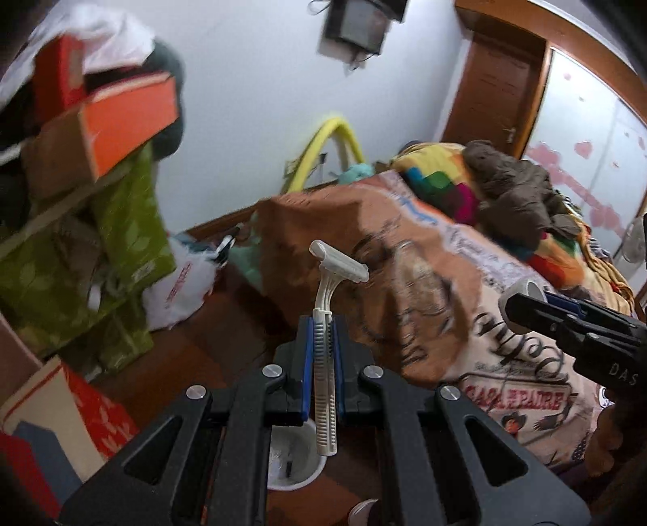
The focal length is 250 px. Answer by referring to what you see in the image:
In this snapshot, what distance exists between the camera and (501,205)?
1.807 ft

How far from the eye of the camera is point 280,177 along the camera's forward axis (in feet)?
3.98

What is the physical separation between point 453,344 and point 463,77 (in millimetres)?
3146

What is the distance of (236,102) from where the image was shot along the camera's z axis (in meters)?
0.78

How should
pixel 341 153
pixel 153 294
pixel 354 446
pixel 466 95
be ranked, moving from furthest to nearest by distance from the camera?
pixel 466 95 → pixel 341 153 → pixel 153 294 → pixel 354 446

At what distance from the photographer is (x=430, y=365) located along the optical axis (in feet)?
1.16

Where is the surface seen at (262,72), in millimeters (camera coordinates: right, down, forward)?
(-248, -753, 757)

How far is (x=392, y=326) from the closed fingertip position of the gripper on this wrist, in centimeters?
26.7

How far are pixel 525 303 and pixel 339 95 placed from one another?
4.560 ft

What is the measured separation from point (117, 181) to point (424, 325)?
545mm

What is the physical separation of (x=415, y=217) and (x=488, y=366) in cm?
34.6

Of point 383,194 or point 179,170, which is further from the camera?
point 179,170

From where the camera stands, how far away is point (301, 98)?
3.231 feet

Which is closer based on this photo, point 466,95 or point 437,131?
point 466,95

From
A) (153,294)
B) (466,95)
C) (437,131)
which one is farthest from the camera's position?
(437,131)

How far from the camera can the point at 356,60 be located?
1039 millimetres

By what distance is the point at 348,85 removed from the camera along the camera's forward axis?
113.3 centimetres

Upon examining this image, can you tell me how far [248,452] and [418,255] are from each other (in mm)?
402

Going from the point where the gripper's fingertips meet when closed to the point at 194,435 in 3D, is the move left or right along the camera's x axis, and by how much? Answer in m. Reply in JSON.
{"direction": "left", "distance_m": 0.034}

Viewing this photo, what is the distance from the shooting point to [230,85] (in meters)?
0.71

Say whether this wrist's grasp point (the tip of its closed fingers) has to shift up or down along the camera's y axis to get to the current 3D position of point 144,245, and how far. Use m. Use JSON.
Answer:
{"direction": "up", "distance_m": 0.064}

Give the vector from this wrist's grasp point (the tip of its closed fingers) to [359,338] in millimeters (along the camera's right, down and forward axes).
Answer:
(55, 85, 238)

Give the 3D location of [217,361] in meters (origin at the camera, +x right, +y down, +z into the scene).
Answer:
(-0.326, 0.304, 0.661)

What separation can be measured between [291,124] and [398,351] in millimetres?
1082

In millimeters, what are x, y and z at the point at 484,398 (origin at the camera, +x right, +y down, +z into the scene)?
(269, 231, 305)

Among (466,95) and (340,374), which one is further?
(466,95)

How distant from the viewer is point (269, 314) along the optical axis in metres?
0.84
